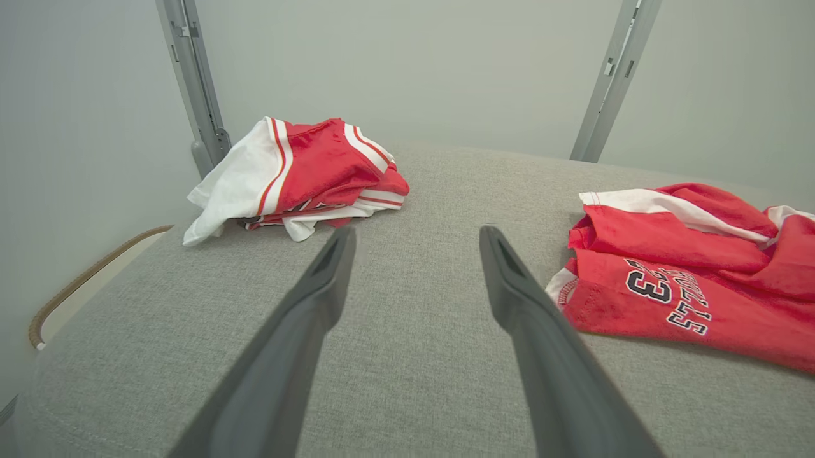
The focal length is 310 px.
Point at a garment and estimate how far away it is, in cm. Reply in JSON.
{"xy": [304, 173], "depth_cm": 28.0}
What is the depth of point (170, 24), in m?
0.64
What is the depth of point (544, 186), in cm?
39.2
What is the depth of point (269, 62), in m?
0.77
